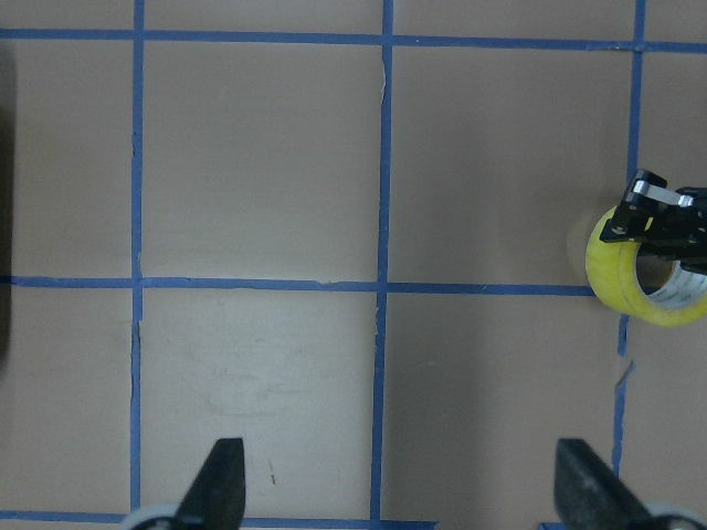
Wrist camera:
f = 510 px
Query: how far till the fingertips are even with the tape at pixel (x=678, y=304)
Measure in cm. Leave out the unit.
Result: 28.7
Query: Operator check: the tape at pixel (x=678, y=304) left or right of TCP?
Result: right
